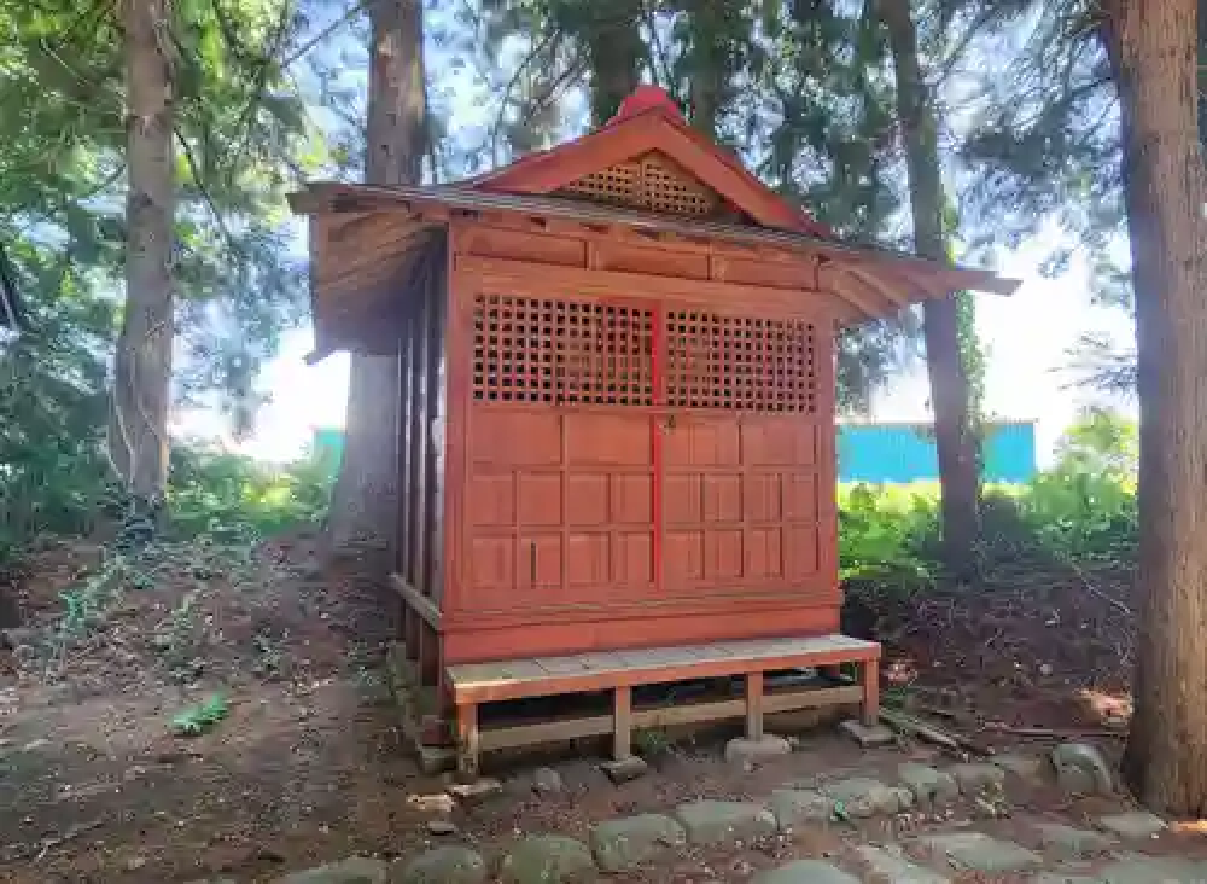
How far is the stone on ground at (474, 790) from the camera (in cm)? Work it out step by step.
Opposite edges: (449, 794), (502, 783)
Actual size ≈ 28.8 cm
Apparent size = √((502 - 449)² + (794 - 783)²) = 54 px
Focal length ≈ 790 px
Distance from the camera = focal length × actual size / apparent size = 790 × 28.8 / 54 = 421.3 cm
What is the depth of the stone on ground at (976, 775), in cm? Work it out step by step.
Opposite edges: (955, 780), (1004, 773)
Actual size ≈ 29.6 cm
Apparent size = √((1004 - 955)² + (780 - 773)²) = 49 px
Distance from the camera = focal length × actual size / apparent size = 790 × 29.6 / 49 = 477.2 cm
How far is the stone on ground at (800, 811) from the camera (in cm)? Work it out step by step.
Opposite edges: (772, 811), (831, 802)
Actual size ≈ 31.5 cm
Apparent size = √((831 - 772)² + (811 - 802)²) = 60 px
Distance from the camera = focal length × actual size / apparent size = 790 × 31.5 / 60 = 414.8 cm
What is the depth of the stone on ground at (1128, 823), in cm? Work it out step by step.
Opposite edges: (1097, 825), (1167, 825)
Actual size ≈ 39.3 cm
Apparent size = 1167 - 1097 = 70 px
Distance from the camera = focal length × actual size / apparent size = 790 × 39.3 / 70 = 443.5 cm
